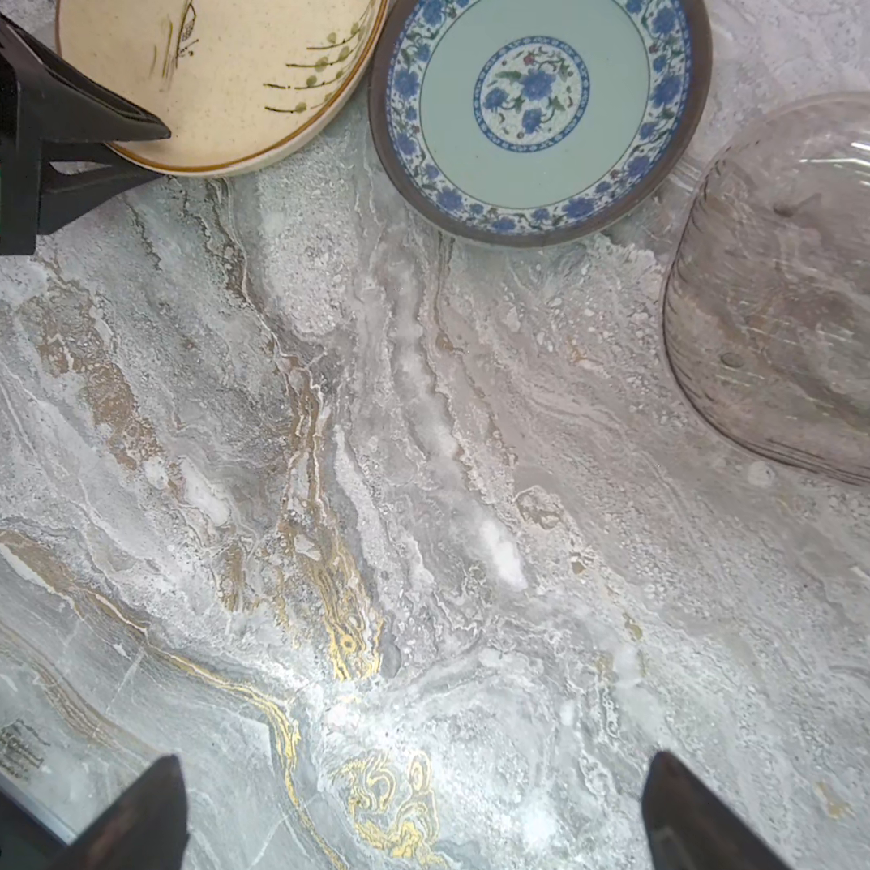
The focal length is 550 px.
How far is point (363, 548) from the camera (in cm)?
26.6
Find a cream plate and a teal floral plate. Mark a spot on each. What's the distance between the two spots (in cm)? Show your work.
Cream plate: at (246, 72), depth: about 28.8 cm
Teal floral plate: at (533, 103), depth: about 26.1 cm
Offset in the image plane: about 14.8 cm
Depth offset = 28.8 - 26.1 = 2.7 cm
Distance = sqrt(offset in the image plane^2 + depth offset^2) = sqrt(14.8^2 + 2.7^2) = 15.0 cm
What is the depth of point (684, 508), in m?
0.24
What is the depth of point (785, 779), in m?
0.23
